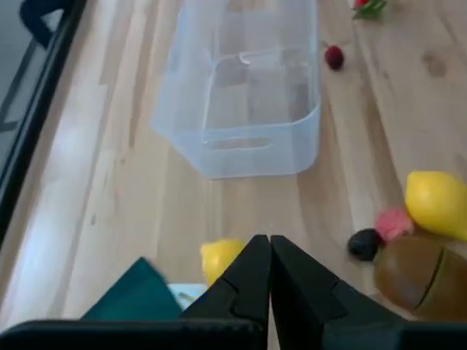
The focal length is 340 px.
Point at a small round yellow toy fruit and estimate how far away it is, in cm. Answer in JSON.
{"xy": [439, 197], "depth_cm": 24.7}
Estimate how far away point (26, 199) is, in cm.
38.9
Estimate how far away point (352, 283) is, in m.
0.267
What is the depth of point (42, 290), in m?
0.328
